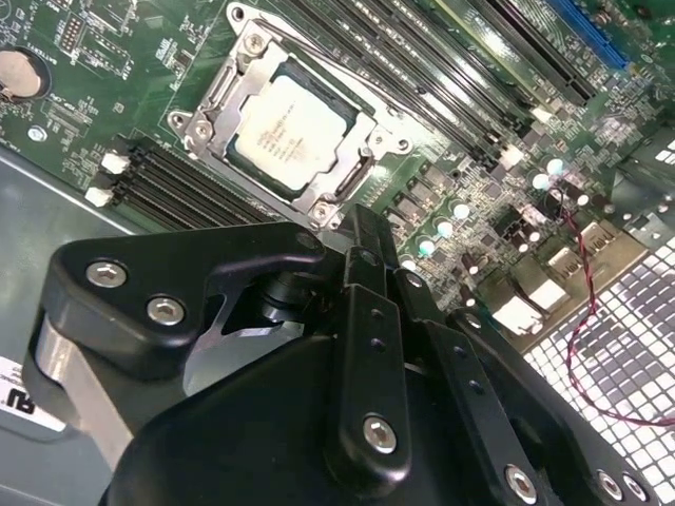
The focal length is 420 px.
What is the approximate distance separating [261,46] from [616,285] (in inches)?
7.93

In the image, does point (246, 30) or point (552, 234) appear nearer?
point (246, 30)

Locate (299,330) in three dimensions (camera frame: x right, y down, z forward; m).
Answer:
(-0.010, 0.022, 0.118)

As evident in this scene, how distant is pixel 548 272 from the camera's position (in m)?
0.222

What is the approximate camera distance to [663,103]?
0.653 feet

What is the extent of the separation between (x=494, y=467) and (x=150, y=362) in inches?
2.25

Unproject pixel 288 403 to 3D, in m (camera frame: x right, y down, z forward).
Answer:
(-0.008, 0.025, 0.069)

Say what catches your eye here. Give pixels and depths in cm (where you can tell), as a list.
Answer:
- cpu (288, 124): 19.5 cm
- thin red wire (591, 315)
- perforated metal panel (623, 348): 18.2 cm

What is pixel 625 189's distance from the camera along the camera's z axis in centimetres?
21.5

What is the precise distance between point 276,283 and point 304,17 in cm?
13.1

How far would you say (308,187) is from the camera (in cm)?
21.1

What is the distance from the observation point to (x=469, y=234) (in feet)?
0.763

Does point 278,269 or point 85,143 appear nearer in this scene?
point 278,269

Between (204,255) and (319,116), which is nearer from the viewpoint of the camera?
(204,255)

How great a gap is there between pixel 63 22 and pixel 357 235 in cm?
16.4

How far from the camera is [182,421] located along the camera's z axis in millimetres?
58

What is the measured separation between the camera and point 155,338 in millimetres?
65

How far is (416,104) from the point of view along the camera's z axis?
0.650 feet
